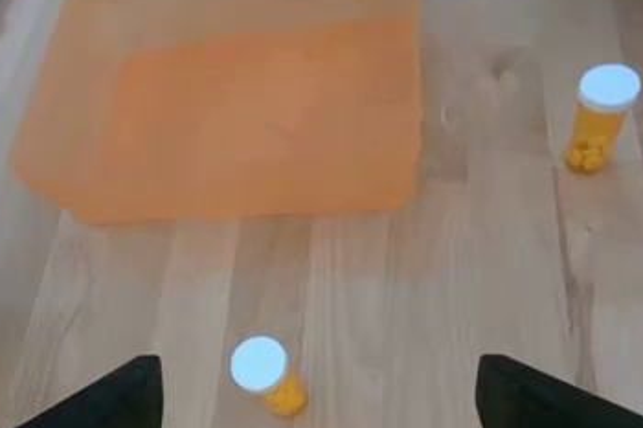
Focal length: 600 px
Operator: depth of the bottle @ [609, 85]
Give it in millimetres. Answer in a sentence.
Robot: The bottle @ [609, 85] appears at a camera distance of 288 millimetres.
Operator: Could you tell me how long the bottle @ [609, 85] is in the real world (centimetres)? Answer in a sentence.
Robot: The span of the bottle @ [609, 85] along its longest direction is 6.3 centimetres.
